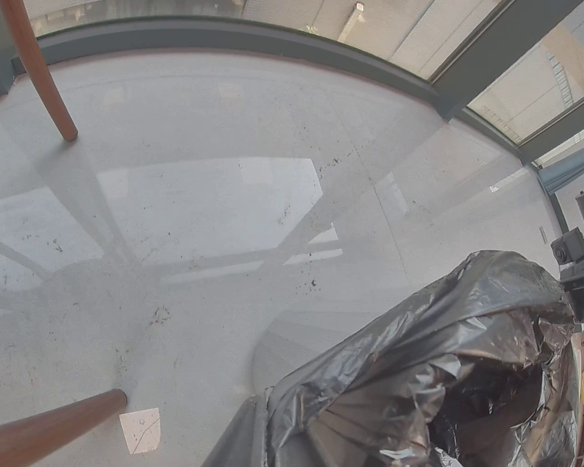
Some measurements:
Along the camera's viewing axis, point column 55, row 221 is 9.7 inches out.
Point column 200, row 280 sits 11.6 inches from the camera.
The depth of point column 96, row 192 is 11.3 inches.
